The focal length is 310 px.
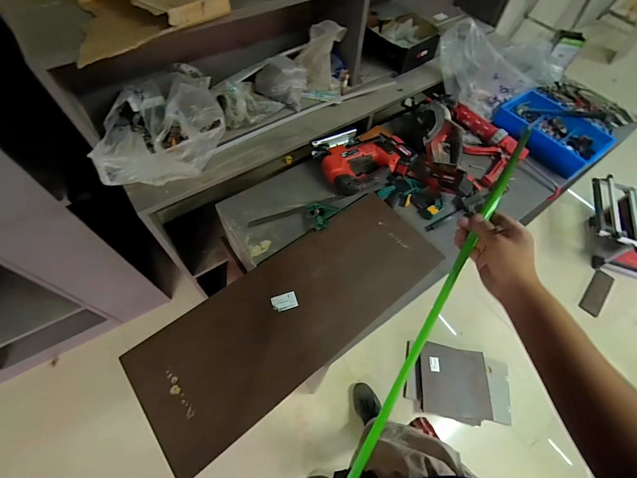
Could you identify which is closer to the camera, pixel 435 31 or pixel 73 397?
pixel 435 31

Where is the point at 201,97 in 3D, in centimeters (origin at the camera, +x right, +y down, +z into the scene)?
(-33.1, -40.1, 87.0)

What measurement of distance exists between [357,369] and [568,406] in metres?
1.212

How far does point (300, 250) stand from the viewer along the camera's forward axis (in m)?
0.852

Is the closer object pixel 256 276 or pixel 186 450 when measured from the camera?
pixel 186 450

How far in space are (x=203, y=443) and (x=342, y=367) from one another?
0.874 metres

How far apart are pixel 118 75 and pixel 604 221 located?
2.251 meters

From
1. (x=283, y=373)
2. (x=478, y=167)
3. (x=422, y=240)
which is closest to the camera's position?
(x=283, y=373)

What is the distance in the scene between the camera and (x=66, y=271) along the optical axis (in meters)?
1.054

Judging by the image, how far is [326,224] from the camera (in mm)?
912

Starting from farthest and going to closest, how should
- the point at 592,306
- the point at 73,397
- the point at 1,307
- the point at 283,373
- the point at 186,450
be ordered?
the point at 592,306, the point at 73,397, the point at 1,307, the point at 283,373, the point at 186,450

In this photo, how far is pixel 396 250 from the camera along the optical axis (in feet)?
2.955

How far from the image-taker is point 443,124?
102.2cm

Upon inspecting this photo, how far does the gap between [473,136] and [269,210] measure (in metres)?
0.794

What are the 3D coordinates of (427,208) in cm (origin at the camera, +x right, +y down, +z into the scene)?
(33.7, -9.4, 95.1)

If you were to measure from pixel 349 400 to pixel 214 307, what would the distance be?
2.961 feet

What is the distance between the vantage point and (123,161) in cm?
64.9

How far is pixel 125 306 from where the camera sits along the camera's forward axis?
136.8 centimetres

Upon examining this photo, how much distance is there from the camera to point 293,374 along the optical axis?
73.7 cm

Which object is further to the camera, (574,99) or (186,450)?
(574,99)

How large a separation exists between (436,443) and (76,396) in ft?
5.096

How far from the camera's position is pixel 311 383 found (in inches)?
54.50

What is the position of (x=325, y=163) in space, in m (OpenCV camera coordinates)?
(0.023, -0.240, 0.970)
